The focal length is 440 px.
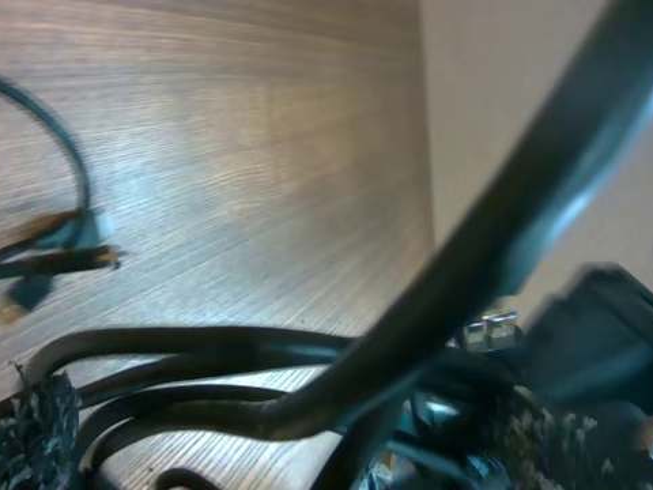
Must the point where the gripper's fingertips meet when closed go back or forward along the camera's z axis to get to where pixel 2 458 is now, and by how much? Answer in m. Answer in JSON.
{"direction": "back", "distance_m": 0.028}

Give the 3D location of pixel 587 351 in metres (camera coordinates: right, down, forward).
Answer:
(0.084, 0.035, 0.148)

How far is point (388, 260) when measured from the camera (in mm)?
654

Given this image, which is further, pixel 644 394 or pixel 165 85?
pixel 165 85

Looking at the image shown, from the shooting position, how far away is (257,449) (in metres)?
0.39

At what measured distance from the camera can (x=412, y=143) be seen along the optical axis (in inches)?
28.64

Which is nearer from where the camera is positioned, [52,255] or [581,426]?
[581,426]

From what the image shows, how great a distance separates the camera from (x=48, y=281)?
221mm

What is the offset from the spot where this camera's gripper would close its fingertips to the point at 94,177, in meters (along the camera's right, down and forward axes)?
(-0.125, -0.073, 0.148)

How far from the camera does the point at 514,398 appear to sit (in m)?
0.09

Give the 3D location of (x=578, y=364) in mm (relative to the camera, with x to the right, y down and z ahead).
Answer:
(81, 38, 148)

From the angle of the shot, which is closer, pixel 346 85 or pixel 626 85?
pixel 626 85

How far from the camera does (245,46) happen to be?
353 mm

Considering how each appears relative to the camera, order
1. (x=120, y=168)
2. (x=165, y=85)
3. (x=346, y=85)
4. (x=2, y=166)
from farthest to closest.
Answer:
(x=346, y=85), (x=165, y=85), (x=120, y=168), (x=2, y=166)

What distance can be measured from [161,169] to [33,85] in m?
0.09

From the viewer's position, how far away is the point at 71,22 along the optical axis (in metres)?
0.23

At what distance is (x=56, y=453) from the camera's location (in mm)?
83

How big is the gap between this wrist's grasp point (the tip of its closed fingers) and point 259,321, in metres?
0.30

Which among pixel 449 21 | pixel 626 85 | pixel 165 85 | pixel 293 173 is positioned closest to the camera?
pixel 626 85

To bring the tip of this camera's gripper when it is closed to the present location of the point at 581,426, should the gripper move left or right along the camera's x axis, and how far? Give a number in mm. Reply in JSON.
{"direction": "right", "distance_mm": 51}

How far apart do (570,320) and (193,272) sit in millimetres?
239

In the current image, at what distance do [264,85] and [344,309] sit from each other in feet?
0.91

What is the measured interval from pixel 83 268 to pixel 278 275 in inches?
7.62

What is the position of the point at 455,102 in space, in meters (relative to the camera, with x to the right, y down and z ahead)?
(0.216, -0.241, 0.764)

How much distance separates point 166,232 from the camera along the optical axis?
290 millimetres

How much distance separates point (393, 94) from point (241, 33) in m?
0.34

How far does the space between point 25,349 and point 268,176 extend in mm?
233
